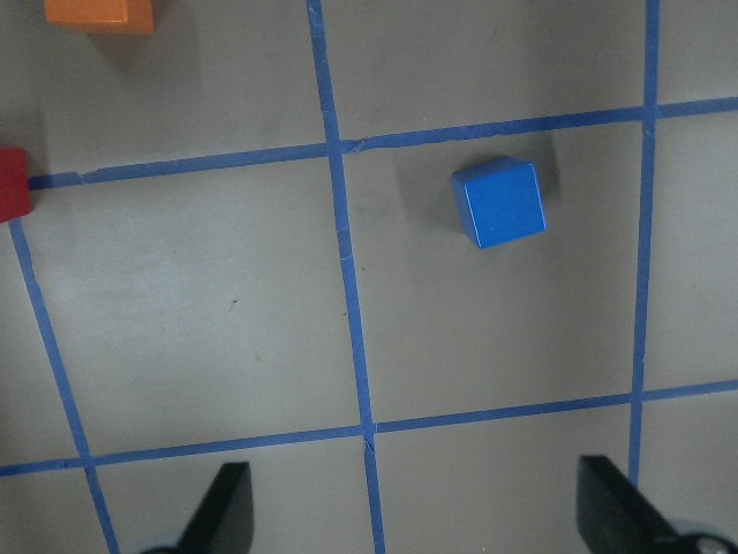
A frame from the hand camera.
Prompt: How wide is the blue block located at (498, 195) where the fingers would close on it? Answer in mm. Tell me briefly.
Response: I'd say 58 mm.

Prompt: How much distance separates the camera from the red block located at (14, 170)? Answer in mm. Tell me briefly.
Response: Somewhere near 378 mm.

